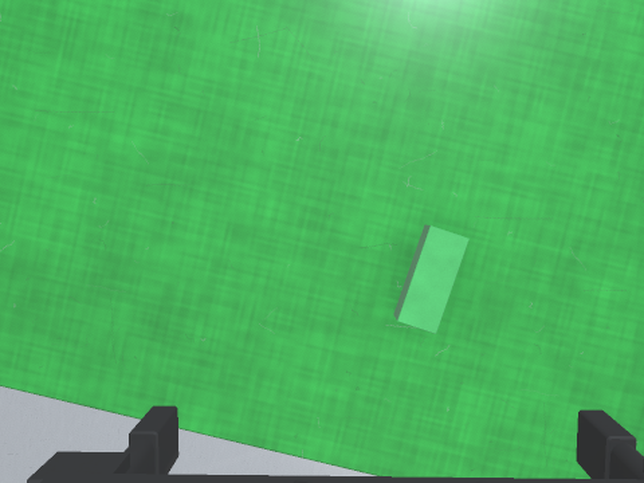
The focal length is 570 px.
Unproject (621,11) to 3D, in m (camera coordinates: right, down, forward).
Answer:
(0.235, -0.181, 0.441)

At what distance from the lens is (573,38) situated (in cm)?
44.3

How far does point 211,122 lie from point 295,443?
266 millimetres

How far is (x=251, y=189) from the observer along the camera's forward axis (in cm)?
45.5

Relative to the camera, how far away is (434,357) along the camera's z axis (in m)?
0.46

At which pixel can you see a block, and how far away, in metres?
(431, 278), 0.423 metres

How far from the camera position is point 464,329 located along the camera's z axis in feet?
1.49

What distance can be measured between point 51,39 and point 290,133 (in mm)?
202

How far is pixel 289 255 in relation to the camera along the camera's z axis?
0.46m

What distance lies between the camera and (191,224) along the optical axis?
1.501ft

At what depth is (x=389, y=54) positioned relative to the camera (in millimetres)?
448

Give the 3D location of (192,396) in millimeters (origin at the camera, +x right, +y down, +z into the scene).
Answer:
(-104, 125, 463)

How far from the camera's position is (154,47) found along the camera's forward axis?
0.45m

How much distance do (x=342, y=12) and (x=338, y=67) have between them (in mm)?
43

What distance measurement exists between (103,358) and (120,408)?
0.139 feet
